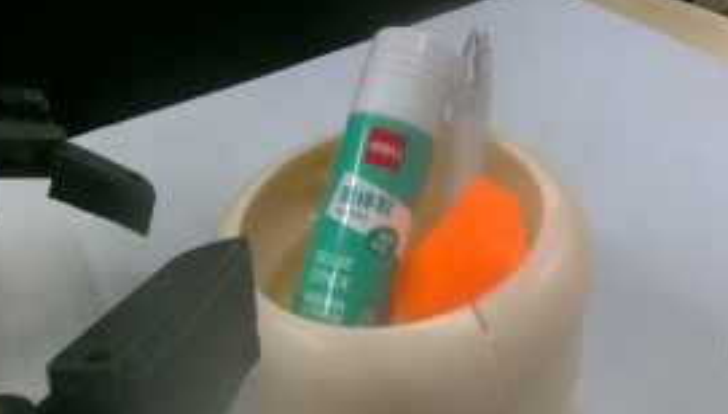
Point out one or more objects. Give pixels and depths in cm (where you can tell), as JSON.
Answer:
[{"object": "clear pen", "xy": [471, 95]}, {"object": "green glue stick", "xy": [361, 194], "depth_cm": 14.9}, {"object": "orange block", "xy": [466, 251], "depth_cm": 13.3}]

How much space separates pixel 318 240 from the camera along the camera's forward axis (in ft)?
0.50

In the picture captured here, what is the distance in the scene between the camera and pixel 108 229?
332 mm

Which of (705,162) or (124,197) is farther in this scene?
(705,162)

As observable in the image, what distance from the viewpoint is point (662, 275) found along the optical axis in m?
0.24

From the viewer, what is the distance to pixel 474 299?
12.7 centimetres

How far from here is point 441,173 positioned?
0.16 meters

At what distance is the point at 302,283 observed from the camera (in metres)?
0.15

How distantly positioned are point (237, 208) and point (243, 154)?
0.694ft

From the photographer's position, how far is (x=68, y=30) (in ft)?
2.43

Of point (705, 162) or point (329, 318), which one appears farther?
point (705, 162)

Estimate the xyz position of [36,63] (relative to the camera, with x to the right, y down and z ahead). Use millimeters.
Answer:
(-381, -168, 749)

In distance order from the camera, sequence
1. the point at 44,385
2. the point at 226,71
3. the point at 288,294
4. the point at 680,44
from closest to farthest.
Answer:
the point at 288,294 < the point at 44,385 < the point at 680,44 < the point at 226,71

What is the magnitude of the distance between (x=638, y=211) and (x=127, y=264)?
25.3 centimetres

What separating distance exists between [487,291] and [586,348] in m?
0.12

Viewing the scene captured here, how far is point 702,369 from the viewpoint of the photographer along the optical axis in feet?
0.66

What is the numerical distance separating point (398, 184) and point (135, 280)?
19.1 cm

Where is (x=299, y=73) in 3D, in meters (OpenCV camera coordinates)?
(-0.045, -0.097, 0.441)
